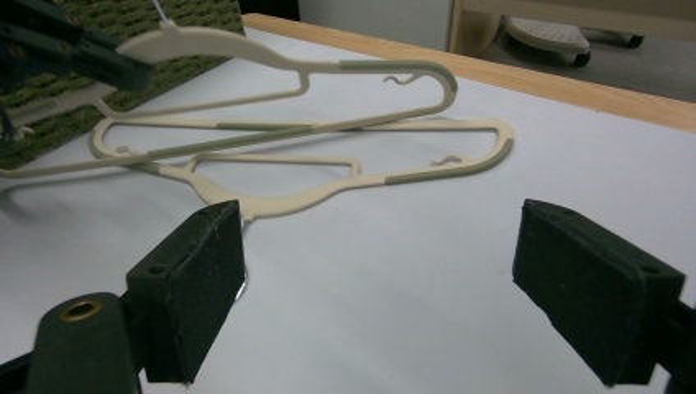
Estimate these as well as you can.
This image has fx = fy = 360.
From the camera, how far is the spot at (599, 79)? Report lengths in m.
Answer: 1.480 m.
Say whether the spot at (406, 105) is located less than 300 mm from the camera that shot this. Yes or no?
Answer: No.
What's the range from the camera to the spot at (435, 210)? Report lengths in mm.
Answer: 263 mm.
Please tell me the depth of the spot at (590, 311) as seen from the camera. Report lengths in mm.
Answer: 75 mm.
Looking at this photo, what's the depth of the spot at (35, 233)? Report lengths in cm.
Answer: 27.7 cm.
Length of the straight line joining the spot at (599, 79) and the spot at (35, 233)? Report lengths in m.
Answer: 1.845 m.
